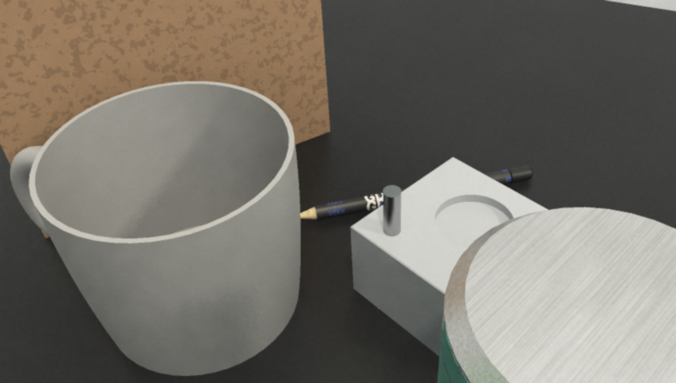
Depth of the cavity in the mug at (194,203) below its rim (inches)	3 in
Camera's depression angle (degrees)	41 deg
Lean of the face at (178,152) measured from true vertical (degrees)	4 deg
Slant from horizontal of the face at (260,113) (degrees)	90 deg
